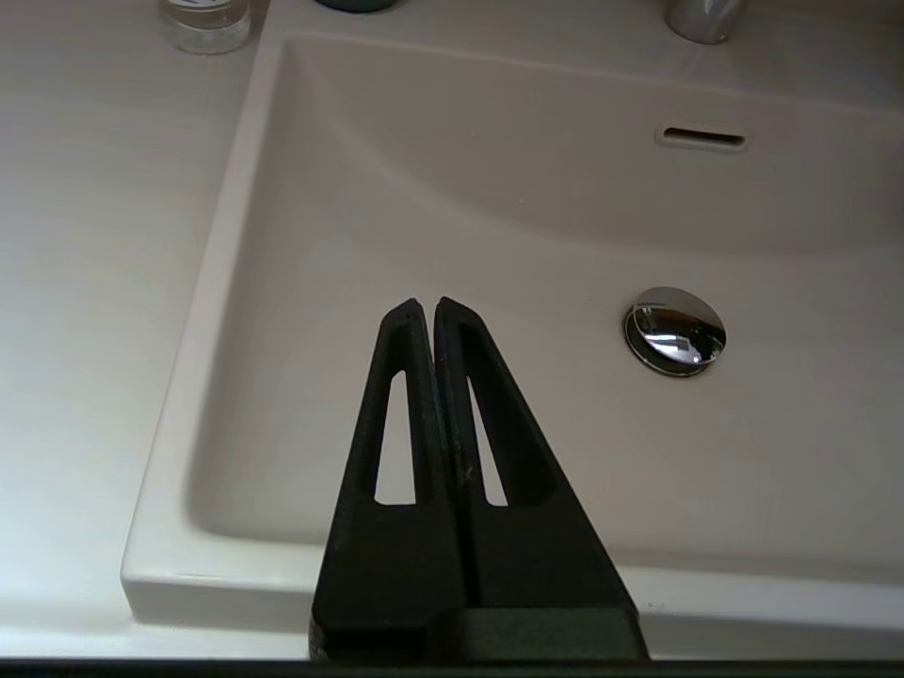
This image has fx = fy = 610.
Q1. Which way should the camera turn, left or right, for the drain plug to leave the frame before whatever is at the centre of the current view does?
A. right
B. left
A1. B. left

Q2. Suppose the drain plug gets bumped leftward in the photo. Does that move it toward the centre?
A. no
B. yes
A2. B. yes

